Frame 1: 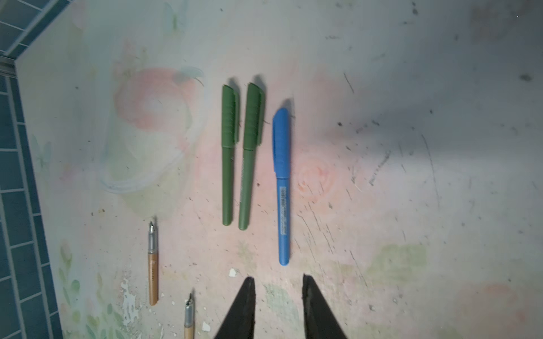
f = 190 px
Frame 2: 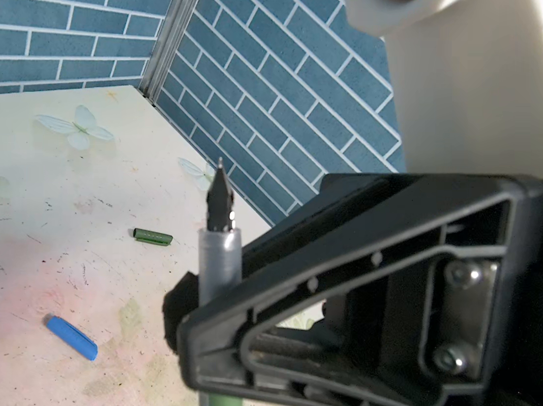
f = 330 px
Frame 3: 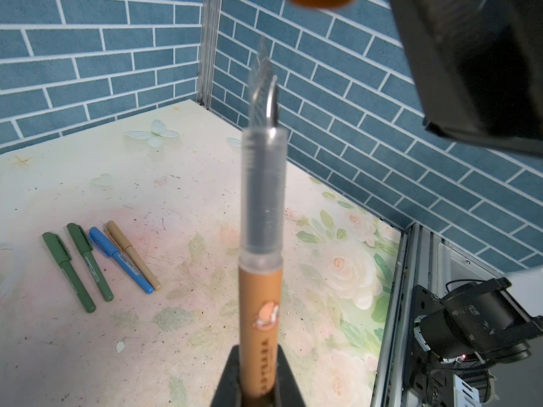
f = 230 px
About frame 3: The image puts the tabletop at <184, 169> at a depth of 50 centimetres.
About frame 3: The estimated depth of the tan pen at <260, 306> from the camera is 6 centimetres.
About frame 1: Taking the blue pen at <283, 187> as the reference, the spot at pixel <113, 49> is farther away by 10 centimetres.
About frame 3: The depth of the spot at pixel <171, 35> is 58 centimetres.
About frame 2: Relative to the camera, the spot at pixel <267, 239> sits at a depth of 10 centimetres.
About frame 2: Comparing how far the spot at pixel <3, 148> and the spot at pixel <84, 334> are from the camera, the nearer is the spot at pixel <84, 334>.
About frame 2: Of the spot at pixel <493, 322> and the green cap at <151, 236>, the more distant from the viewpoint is the green cap at <151, 236>.
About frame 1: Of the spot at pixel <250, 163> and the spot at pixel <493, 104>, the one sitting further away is the spot at pixel <250, 163>.
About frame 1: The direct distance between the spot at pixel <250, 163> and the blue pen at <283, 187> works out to 4 centimetres.
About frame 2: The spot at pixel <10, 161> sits 40 centimetres from the camera.
